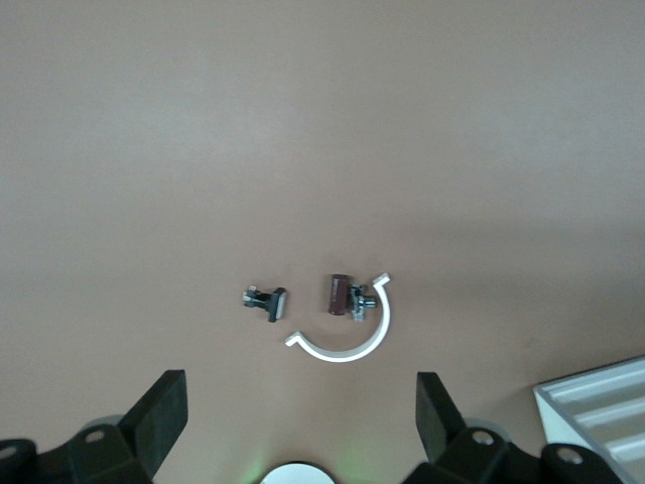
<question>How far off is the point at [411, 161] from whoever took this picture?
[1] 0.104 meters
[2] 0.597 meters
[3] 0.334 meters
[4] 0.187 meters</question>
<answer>[2]</answer>
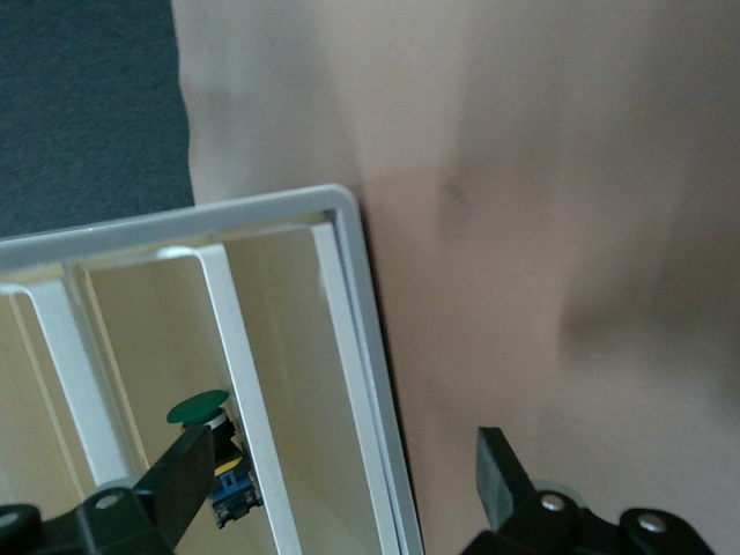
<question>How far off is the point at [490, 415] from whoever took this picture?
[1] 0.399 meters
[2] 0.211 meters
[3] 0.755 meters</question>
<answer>[2]</answer>
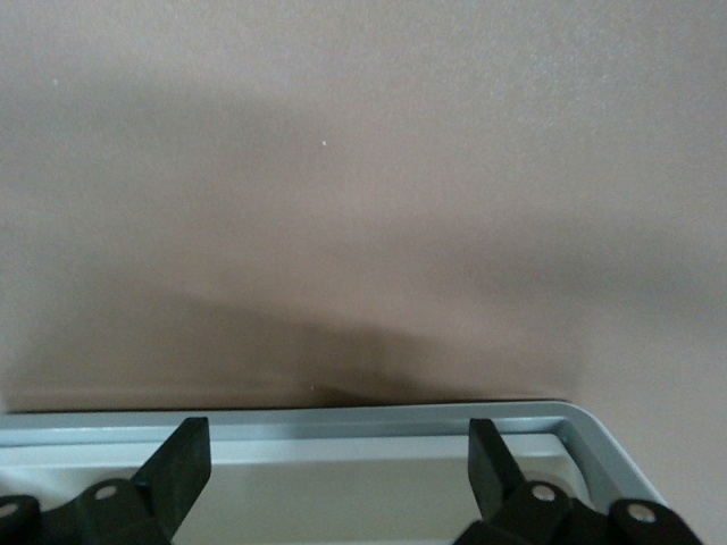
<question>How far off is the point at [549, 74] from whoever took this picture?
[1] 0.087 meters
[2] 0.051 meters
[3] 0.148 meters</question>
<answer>[3]</answer>
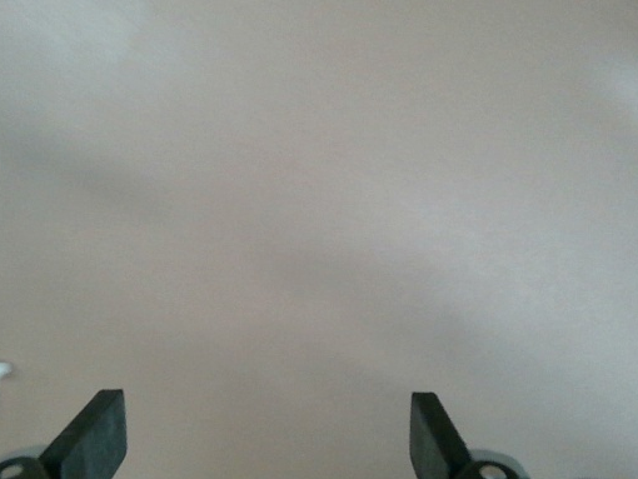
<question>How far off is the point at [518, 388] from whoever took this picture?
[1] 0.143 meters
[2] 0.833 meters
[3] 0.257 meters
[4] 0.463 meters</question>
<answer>[4]</answer>
